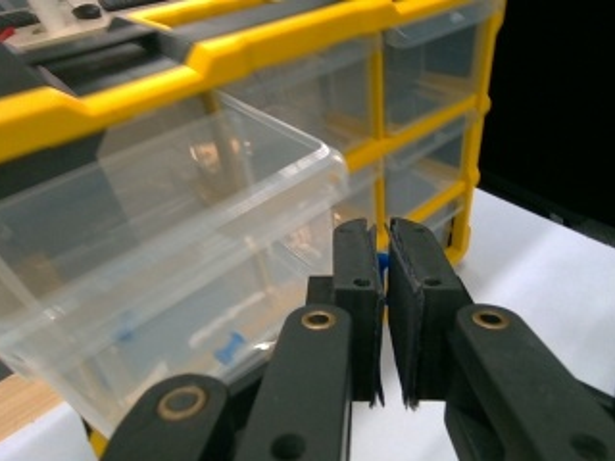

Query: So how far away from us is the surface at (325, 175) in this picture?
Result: 15.0 centimetres
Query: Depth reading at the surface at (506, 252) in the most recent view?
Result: 49.6 centimetres
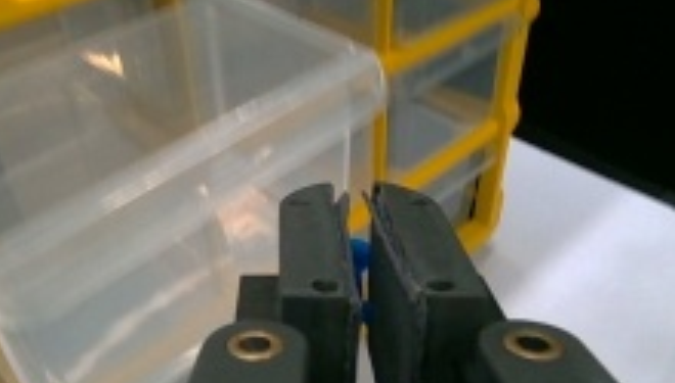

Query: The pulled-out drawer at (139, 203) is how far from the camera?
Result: 14.1 centimetres
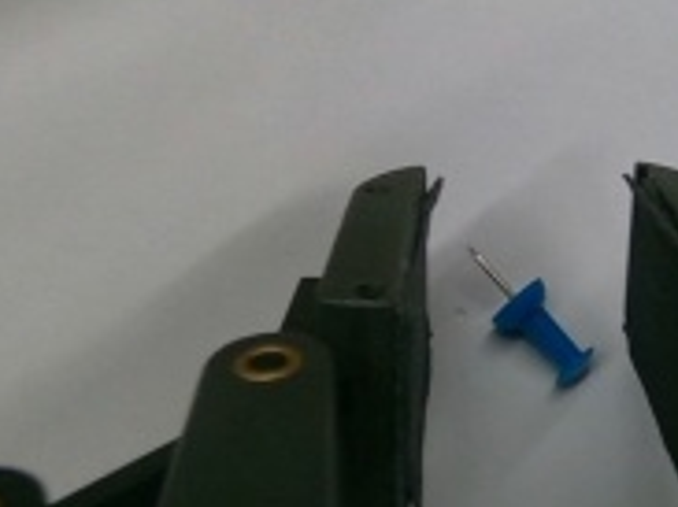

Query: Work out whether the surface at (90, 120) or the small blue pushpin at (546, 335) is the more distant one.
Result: the surface at (90, 120)
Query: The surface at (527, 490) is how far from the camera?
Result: 10.4 centimetres
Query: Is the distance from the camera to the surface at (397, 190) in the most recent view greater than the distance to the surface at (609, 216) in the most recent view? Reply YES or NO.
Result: NO
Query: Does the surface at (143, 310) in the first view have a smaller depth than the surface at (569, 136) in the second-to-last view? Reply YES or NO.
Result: YES
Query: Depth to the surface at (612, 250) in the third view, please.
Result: 11.8 centimetres
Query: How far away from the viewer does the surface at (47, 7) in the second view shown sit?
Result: 20.1 centimetres
